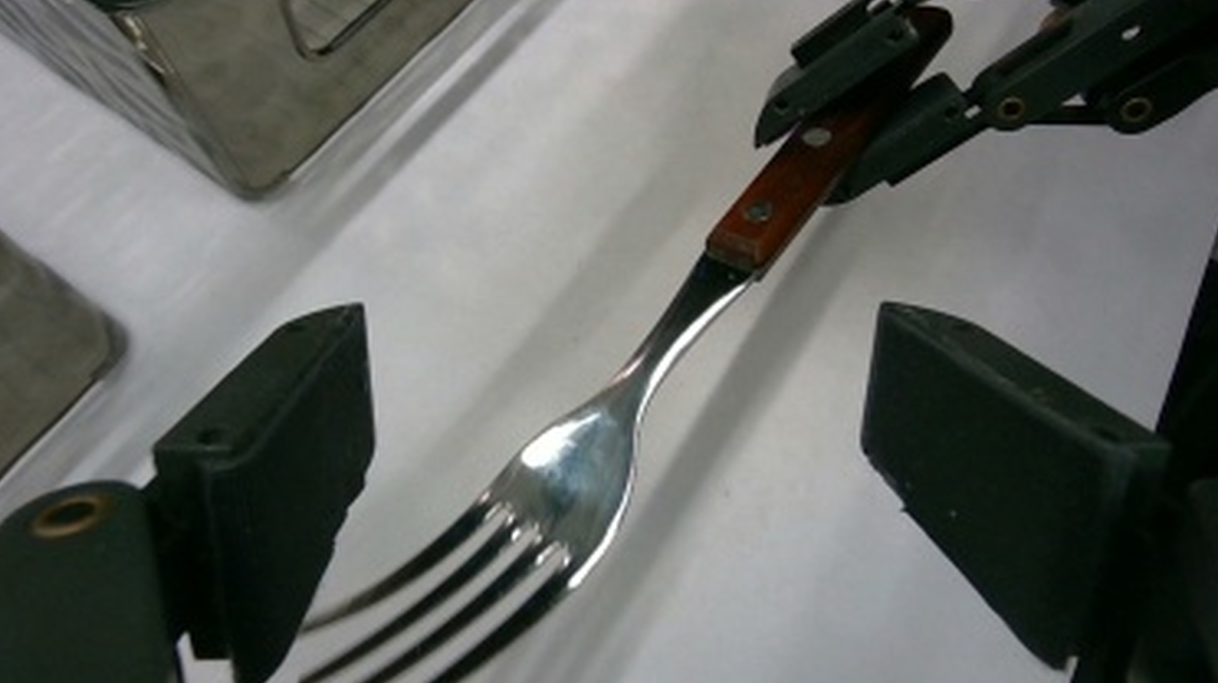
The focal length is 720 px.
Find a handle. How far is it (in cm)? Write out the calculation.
Position in the image: (783, 195)
Edges: (811, 120), (859, 159)
Apparent size = √((859 − 811)² + (159 − 120)²) = 62 px
True size ≈ 1.4 cm
Depth = focal length × true size ÷ apparent size = 720 × 1.4 ÷ 62 = 16.3 cm
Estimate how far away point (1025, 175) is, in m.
0.228
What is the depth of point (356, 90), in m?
0.219
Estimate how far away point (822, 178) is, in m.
0.153
